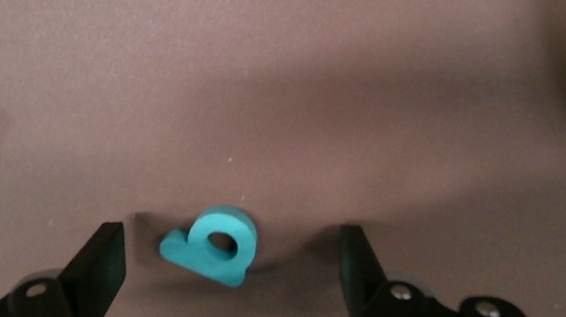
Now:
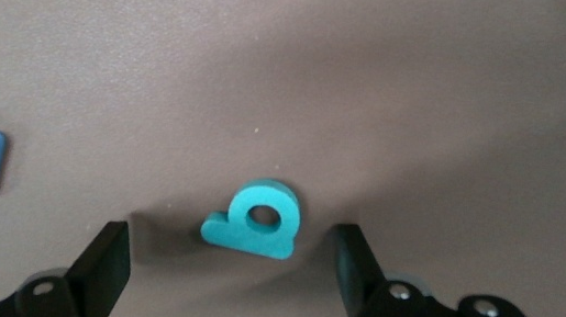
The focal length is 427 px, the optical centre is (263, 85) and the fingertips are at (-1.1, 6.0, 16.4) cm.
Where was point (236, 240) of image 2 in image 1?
[193, 262]
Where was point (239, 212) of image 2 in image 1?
[199, 235]
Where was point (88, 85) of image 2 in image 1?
[76, 86]
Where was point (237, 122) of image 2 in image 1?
[213, 148]
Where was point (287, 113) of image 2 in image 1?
[262, 148]
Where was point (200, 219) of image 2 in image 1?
[161, 235]
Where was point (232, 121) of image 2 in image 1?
[208, 146]
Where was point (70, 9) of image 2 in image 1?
[73, 11]
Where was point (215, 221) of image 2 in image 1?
[175, 239]
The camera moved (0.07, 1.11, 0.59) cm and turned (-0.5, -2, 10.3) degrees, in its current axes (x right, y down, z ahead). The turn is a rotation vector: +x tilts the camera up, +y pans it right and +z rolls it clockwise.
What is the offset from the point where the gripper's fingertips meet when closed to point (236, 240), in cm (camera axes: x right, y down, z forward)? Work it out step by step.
Same point in image 1: (193, 262)
Lens distortion: small
Corrected for the turn = (193, 262) rotated by (0.5, 2, -10.3) degrees = (240, 265)
Shift in y = 265 - 240 = 25 px
Pixels from centre = 265 - 85 = 180 px
Depth = (focal length * move down - pixels from centre * move ahead) / shift = (427 * 1.11 - 180 * 0.59) / 25 = (473.97 - 106.2) / 25 = 367.77 / 25 = 14.7 cm
Right of the camera = (x - centre x) * depth / focal length = (236 - 263) * 14.7 / 427 = -0.9 cm
Down from the camera = (y - centre y) * depth / focal length = (240 - 85) * 14.7 / 427 = 5.3 cm
From the fingertips = (right, down, depth) - fingertips = (-0.9, 5.3, 14.7) - (-1.1, 6.0, 16.4) = (0.2, -0.7, -1.7) cm
Between the fingers? yes
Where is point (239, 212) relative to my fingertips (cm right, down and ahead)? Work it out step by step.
Same point in image 1: (199, 235)
Lens distortion: small
Corrected for the turn = (199, 235) rotated by (0.5, 2, -10.3) degrees = (242, 238)
Shift in y = 238 - 212 = 26 px
Pixels from centre = 238 - 85 = 153 px
Depth = (focal length * move down - pixels from centre * move ahead) / shift = (427 * 1.11 - 153 * 0.59) / 26 = (473.97 - 90.27) / 26 = 383.7 / 26 = 14.8 cm
Right of the camera = (x - centre x) * depth / focal length = (239 - 263) * 14.8 / 427 = -0.8 cm
Down from the camera = (y - centre y) * depth / focal length = (212 - 85) * 14.8 / 427 = 4.4 cm
From the fingertips = (right, down, depth) - fingertips = (-0.8, 4.4, 14.8) - (-1.1, 6.0, 16.4) = (0.3, -1.6, -1.6) cm
Between the fingers? maybe
